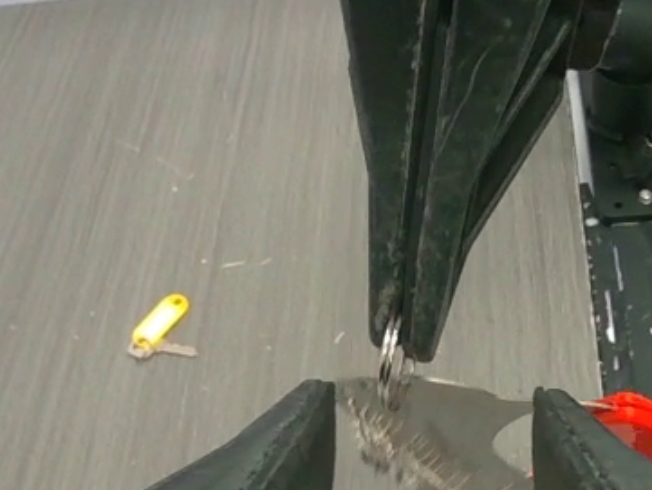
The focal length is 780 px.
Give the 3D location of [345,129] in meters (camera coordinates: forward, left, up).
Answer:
(0.678, -0.019, 0.097)

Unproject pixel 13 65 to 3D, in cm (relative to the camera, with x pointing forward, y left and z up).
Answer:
(85.4, 30.9, 17.8)

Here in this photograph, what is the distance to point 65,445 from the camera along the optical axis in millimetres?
553

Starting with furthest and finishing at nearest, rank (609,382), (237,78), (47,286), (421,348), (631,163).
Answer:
(237,78) > (47,286) > (631,163) > (609,382) > (421,348)

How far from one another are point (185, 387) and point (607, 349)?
0.290 m

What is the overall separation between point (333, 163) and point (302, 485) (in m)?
0.549

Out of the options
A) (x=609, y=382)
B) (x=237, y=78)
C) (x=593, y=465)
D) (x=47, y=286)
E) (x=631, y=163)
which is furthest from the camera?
(x=237, y=78)

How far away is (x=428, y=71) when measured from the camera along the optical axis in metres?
0.141

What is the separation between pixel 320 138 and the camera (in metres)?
0.679

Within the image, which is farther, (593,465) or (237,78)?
(237,78)

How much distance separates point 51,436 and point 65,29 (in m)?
0.479

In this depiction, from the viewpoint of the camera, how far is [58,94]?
0.804 meters

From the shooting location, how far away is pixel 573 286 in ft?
1.725

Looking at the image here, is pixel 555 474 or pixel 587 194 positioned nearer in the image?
pixel 555 474

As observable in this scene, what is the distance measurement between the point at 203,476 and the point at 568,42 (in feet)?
0.417

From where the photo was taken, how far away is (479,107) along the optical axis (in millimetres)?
138

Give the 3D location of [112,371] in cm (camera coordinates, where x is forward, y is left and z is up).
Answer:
(58.2, 15.0, -9.2)

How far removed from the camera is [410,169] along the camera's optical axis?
14.6 cm

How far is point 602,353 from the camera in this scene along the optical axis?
1.602ft

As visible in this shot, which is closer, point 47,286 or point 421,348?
point 421,348

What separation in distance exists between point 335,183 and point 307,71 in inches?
5.76

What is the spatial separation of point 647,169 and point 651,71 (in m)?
0.078

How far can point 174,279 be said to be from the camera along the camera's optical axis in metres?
0.621
